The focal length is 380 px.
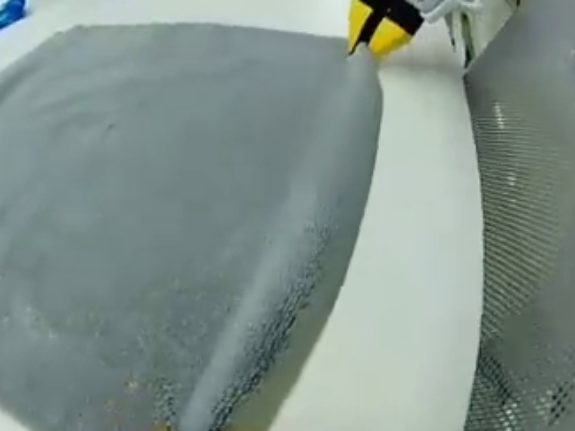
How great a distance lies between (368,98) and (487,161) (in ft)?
0.30

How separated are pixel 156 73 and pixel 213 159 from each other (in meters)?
0.12

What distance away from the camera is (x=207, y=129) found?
0.710 feet

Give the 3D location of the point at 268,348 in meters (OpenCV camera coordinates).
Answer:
(-0.006, 0.048, 0.131)

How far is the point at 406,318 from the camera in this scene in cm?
14.9

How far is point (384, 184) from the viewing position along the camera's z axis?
19.9cm

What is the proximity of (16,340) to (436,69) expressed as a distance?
36.7cm

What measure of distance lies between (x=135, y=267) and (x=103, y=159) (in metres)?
0.08

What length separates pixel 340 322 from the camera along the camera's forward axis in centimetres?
14.5

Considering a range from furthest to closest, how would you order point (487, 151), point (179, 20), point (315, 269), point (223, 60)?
point (179, 20)
point (223, 60)
point (487, 151)
point (315, 269)

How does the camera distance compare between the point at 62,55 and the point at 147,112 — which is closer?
the point at 147,112

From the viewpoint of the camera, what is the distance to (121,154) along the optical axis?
0.20 meters

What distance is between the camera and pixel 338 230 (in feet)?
0.57

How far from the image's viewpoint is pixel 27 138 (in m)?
0.21

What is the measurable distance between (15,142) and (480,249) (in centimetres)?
30.0

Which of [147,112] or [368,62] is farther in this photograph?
[368,62]

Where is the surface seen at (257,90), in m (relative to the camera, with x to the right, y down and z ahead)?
(-0.018, -0.086, 0.248)

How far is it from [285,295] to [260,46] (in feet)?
0.76

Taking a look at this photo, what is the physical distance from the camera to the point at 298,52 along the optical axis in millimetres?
293

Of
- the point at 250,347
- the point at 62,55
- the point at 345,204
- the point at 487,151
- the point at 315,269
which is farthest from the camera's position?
the point at 62,55

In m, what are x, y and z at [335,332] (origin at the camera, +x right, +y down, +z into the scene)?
(0.020, 0.045, 0.142)

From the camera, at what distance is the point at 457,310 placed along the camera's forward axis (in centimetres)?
15.3

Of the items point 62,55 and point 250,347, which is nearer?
point 250,347
